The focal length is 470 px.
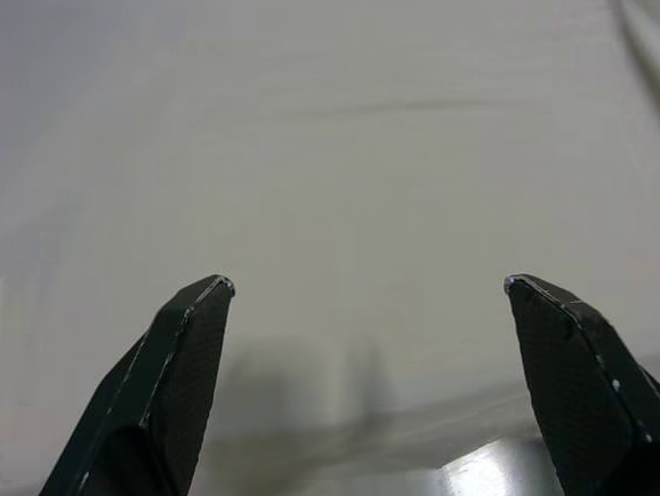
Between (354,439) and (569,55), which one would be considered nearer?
(354,439)

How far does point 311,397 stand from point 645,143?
0.961 ft

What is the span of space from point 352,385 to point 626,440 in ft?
0.818

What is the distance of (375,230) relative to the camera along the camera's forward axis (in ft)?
1.098

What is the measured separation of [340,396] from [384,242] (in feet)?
0.355

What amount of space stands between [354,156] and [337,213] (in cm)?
5.2

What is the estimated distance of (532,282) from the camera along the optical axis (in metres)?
0.101

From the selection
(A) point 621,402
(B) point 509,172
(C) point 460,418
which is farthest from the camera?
(B) point 509,172

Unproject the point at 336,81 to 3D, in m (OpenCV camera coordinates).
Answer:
(0.006, -0.147, 0.406)

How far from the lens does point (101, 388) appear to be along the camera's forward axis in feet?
0.237

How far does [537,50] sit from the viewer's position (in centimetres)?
36.4

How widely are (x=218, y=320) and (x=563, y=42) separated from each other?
38.0 cm

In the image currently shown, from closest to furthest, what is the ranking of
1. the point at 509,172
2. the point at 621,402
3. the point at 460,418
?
1. the point at 621,402
2. the point at 460,418
3. the point at 509,172

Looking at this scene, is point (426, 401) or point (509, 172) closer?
point (426, 401)

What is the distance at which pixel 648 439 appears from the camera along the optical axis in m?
0.062

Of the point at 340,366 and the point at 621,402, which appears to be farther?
the point at 340,366

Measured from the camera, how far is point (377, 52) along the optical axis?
1.338ft

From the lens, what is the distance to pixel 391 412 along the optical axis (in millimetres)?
296

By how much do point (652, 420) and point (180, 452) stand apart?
0.072m

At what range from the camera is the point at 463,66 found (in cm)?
37.6

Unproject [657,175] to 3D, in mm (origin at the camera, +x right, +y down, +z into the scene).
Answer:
(224, -50, 312)

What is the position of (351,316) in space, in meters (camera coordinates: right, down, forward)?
(0.015, 0.046, 0.316)

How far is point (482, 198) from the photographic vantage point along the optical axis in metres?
0.323
